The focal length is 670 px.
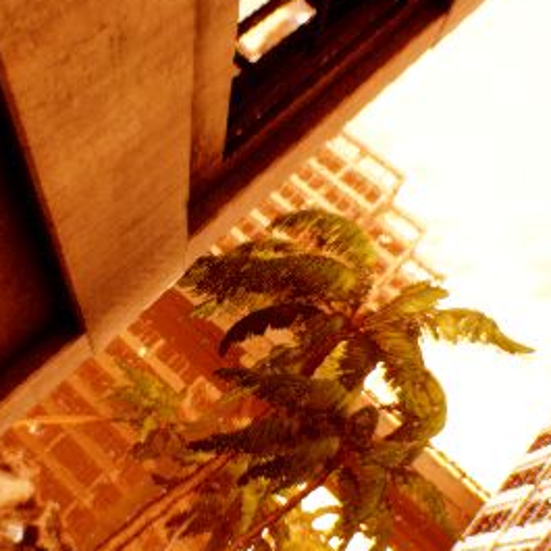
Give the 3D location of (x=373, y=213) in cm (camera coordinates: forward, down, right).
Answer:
(7104, -639, 994)

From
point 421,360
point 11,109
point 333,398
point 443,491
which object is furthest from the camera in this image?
point 443,491

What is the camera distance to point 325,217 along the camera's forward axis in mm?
14163

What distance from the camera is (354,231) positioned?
14.4 meters

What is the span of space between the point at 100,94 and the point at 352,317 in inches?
557

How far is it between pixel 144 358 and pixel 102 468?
1016 centimetres

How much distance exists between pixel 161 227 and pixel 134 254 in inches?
6.7

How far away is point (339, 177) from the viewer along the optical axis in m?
70.3

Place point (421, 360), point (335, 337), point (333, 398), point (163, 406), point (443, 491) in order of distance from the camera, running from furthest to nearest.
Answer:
1. point (443, 491)
2. point (163, 406)
3. point (335, 337)
4. point (421, 360)
5. point (333, 398)

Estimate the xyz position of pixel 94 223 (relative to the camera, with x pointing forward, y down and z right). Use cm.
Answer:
(240, -19, -67)

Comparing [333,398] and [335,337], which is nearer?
[333,398]

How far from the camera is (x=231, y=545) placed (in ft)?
41.8

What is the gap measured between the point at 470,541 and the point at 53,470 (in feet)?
112

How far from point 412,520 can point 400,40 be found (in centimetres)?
4233

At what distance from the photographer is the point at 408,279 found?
77538mm

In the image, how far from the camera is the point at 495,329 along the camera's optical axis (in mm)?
13934

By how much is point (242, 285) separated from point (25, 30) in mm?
14024

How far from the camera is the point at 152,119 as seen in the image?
7.39 feet

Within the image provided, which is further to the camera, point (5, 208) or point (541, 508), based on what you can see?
point (541, 508)

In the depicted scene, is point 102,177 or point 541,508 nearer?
point 102,177

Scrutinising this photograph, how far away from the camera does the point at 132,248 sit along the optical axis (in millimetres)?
2821

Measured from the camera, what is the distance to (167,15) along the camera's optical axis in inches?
76.2

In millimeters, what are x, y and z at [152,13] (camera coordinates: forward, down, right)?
(1874, -731, -351)
